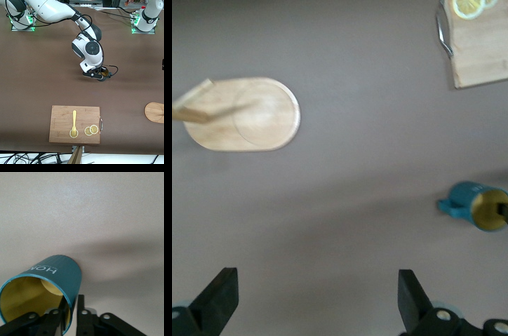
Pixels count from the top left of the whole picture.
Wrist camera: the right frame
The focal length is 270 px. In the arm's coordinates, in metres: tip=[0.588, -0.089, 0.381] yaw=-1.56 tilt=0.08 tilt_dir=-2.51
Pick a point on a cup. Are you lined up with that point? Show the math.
Cup: at (471, 202)
Going straight down, the gripper lands at: (322, 172)
Gap right in the image ~ 0.262 m
Gap up in the image ~ -0.045 m
Image right, in the arm's axes = (cos(yaw), sin(yaw)) = (cos(-1.56), sin(-1.56)) = (0.011, -1.000)
Image up, in the arm's axes = (-sin(yaw), cos(yaw)) = (1.000, 0.011)
Move = gap right * image right + gap up * image up = 0.262 * (0.011, -1.000) + (-0.045) * (1.000, 0.011) = (-0.042, -0.262) m
Target = tip + move = (0.588, -0.089) + (-0.042, -0.262) = (0.546, -0.351) m
Distance to move = sqrt((-0.042)**2 + (-0.262)**2) = 0.265 m
Lined up (within 0.02 m)? 0.265 >= 0.02, so no
